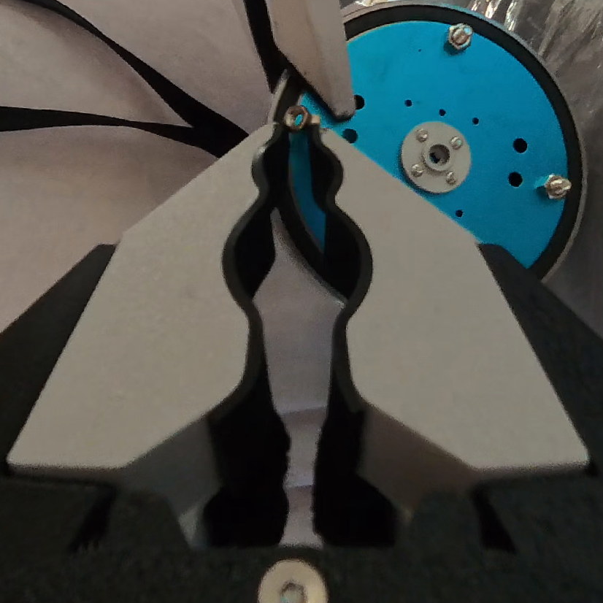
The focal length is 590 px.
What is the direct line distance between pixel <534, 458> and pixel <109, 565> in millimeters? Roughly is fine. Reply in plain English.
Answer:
The distance from pixel <534, 458> to pixel <109, 565> is 44 millimeters.
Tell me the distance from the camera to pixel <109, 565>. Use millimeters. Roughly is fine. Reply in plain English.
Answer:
The estimated depth of pixel <109, 565> from the camera is 57 millimeters.
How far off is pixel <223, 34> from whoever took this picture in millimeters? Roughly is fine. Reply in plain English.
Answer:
The camera depth at pixel <223, 34> is 293 millimeters.
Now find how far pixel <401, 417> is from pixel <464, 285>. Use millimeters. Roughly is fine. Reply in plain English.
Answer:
distance from pixel <464, 285> to pixel <401, 417> is roughly 26 millimeters
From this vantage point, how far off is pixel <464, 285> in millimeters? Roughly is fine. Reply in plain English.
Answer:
Pixel <464, 285> appears at a camera distance of 89 millimeters.
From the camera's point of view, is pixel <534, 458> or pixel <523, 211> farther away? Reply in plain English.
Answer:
Between pixel <534, 458> and pixel <523, 211>, the one that lies farther from the camera is pixel <523, 211>.
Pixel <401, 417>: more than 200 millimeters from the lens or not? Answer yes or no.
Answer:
no
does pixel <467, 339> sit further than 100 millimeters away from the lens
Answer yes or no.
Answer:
no
